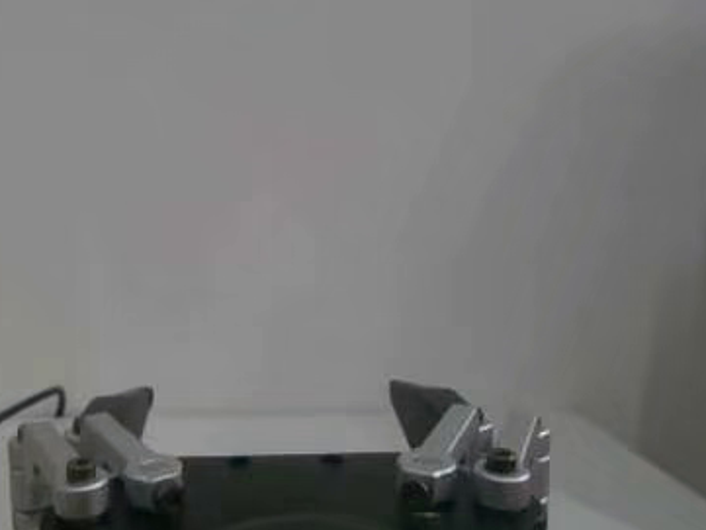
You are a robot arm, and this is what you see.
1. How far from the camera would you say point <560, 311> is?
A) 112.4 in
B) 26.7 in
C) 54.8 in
B
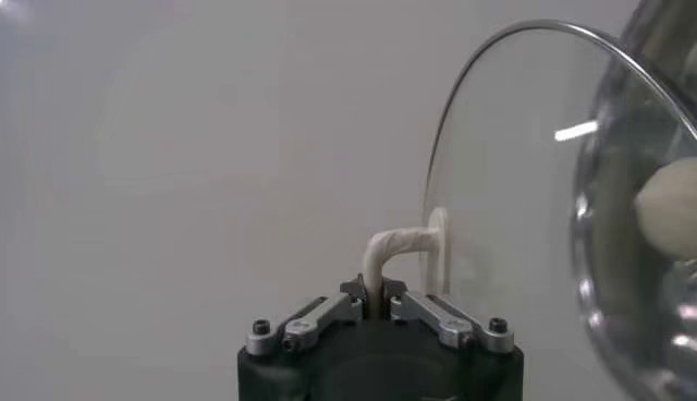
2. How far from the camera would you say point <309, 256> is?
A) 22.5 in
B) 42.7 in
A
